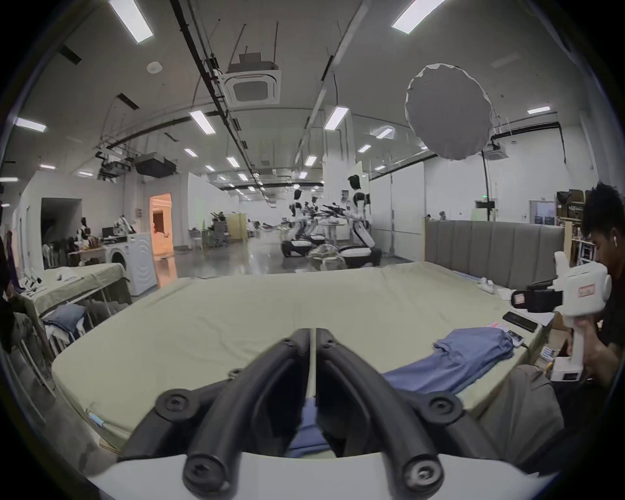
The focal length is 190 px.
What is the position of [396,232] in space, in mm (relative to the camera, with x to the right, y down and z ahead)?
(1704, -368, 3525)

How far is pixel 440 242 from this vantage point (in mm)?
1169

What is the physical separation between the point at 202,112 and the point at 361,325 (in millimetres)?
4724

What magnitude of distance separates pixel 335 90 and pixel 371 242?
17.483ft

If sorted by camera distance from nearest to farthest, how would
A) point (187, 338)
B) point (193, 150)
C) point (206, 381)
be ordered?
point (206, 381)
point (187, 338)
point (193, 150)

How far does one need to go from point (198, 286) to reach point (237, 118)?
759.8cm

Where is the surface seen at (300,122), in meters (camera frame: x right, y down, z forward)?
(-0.512, -5.257, 6.394)

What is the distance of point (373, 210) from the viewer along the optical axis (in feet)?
14.36

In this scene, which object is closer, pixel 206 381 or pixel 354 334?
pixel 206 381

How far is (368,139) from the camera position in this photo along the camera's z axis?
298.34 inches

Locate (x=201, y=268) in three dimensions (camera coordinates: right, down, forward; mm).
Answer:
(-2520, 387, 3679)

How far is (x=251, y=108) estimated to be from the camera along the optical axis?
5240mm

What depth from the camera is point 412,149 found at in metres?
7.93

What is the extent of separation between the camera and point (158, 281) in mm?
2541

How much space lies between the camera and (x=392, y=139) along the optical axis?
743.6cm

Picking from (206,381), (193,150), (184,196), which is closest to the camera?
(206,381)

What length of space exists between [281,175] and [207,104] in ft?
16.60

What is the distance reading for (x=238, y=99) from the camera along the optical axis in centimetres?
250.4

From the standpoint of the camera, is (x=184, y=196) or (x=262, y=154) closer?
(x=184, y=196)

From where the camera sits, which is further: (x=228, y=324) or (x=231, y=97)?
(x=231, y=97)

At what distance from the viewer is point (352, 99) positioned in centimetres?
497.1

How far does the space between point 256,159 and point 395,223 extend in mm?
7588

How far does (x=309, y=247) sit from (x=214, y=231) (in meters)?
4.70
